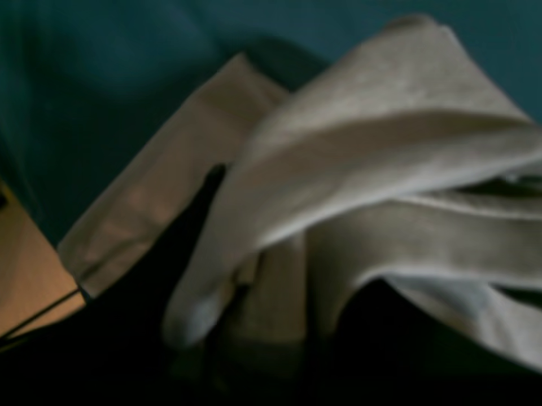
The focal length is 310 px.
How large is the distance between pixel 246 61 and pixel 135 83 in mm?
75

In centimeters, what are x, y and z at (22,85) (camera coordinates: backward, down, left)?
(-21.2, -8.5, 17.9)

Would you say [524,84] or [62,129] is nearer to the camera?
[524,84]

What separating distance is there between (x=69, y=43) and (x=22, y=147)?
7.9 cm

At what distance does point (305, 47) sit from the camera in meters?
0.164

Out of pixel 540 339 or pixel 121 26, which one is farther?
pixel 121 26

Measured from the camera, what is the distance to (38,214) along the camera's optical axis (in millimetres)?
198

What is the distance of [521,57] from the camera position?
139 mm

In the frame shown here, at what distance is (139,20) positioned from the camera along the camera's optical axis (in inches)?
7.53

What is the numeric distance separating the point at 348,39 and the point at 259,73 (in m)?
0.048

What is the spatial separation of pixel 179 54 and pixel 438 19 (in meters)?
0.137

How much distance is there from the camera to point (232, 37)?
0.174m

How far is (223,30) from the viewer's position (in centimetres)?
17.6

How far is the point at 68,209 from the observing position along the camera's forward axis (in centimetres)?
19.3

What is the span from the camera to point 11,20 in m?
0.221

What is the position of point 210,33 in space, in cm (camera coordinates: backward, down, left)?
(-17.9, -9.9, 3.5)

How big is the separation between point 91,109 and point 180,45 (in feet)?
0.236

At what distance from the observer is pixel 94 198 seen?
188mm

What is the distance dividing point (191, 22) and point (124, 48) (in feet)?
0.159

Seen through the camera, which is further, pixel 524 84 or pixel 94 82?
pixel 94 82

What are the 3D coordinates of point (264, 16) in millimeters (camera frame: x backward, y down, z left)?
(-171, -103, 4)
